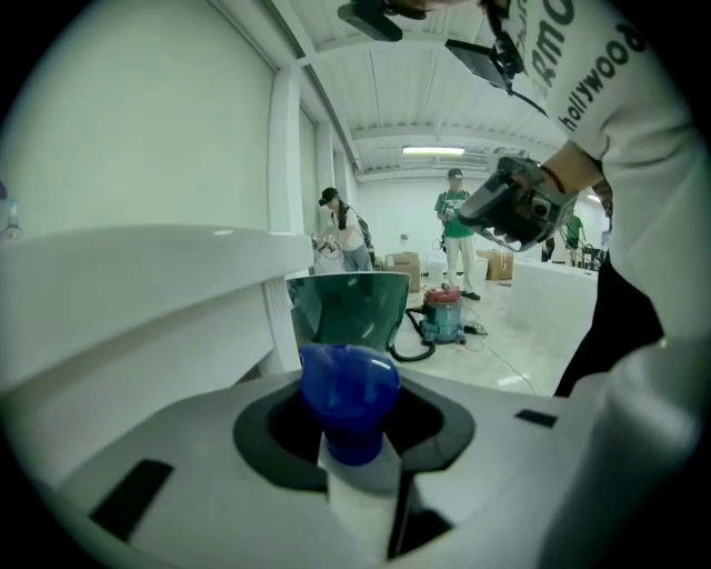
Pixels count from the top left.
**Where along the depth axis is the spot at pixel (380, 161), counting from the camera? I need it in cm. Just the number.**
325.4

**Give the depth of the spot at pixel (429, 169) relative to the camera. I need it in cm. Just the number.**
309.8

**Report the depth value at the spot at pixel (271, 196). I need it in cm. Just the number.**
101.5

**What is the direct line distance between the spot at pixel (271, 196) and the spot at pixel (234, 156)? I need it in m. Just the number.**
0.366

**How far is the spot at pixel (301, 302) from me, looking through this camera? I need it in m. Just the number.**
0.747

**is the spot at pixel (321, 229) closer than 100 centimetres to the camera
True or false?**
False.

